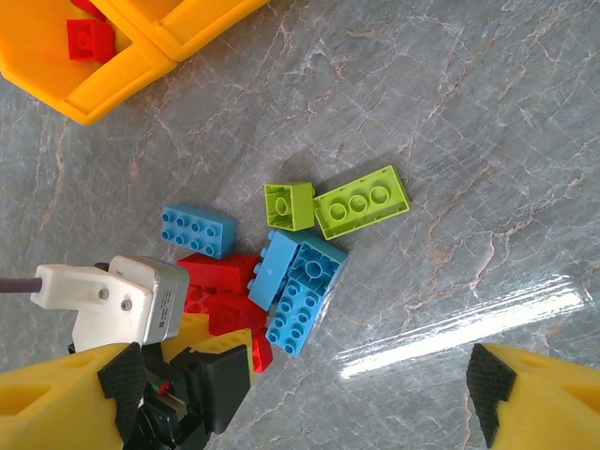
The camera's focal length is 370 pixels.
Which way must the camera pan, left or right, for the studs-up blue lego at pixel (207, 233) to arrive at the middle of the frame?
left
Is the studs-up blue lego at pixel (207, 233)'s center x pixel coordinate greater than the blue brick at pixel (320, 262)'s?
no
